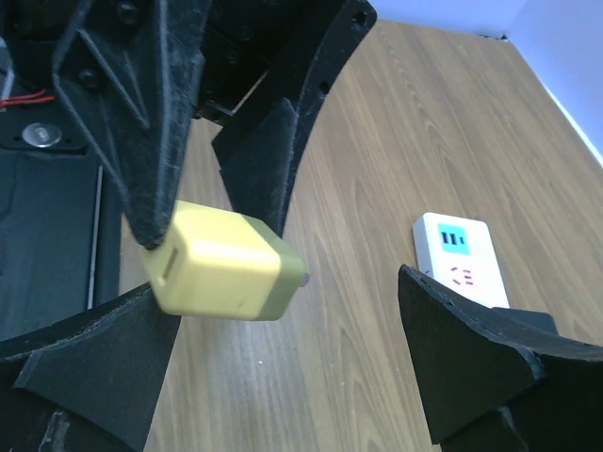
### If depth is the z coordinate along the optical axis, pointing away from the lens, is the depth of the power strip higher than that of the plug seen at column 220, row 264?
yes

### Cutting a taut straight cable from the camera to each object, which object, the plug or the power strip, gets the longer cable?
the power strip

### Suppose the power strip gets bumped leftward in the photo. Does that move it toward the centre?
yes

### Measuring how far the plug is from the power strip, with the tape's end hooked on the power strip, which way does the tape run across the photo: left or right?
left

